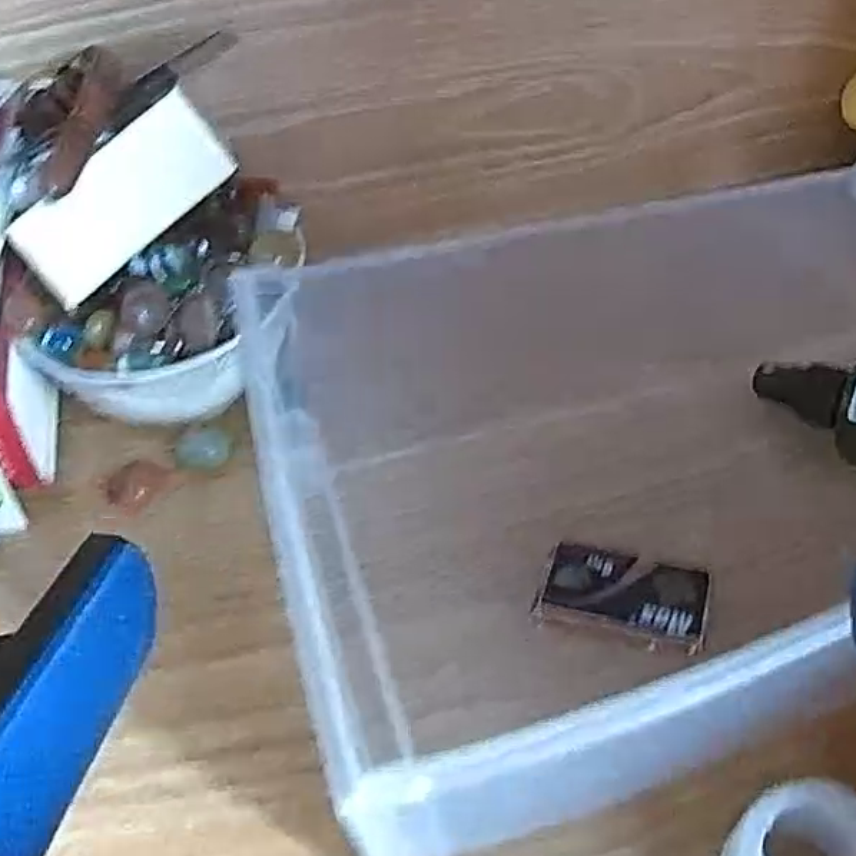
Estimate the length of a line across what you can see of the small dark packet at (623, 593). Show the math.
True size ≈ 4.8 cm
Opposite edges: (546, 576), (707, 613)
Size in pixels = √((707 − 546)² + (613 − 576)²) = 165 px
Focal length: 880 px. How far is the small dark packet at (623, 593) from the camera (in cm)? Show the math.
Depth = focal length × true size / size in pixels = 880 × 4.8 / 165 = 25.6 cm
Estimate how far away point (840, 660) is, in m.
0.179
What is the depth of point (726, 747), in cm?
20.3
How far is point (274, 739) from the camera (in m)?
0.216
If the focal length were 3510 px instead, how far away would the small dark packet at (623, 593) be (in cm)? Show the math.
Depth = focal length × true size / size in pixels = 3510 × 4.8 / 165 = 102.1 cm
